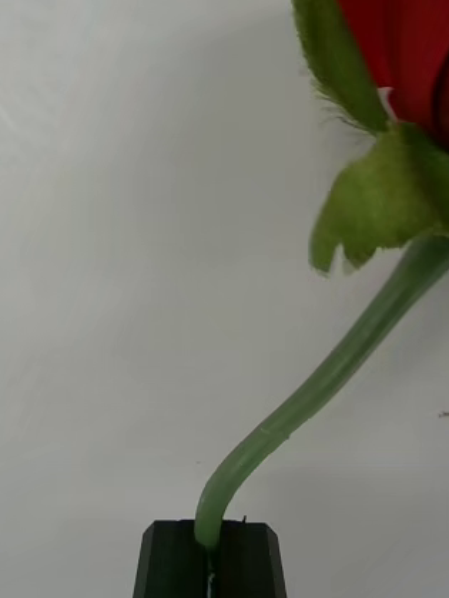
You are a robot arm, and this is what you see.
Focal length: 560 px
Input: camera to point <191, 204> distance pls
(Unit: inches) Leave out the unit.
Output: 4.9
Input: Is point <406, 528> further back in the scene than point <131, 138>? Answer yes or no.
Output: Yes.
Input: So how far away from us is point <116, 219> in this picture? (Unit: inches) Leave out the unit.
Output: 4.9
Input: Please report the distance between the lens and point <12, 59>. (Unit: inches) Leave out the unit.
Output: 4.6
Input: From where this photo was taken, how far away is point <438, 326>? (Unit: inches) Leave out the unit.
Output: 5.2
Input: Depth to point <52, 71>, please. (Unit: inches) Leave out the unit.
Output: 4.6
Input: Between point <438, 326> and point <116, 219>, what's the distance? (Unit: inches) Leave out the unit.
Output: 3.1
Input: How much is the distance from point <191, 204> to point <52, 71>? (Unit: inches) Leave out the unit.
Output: 1.6
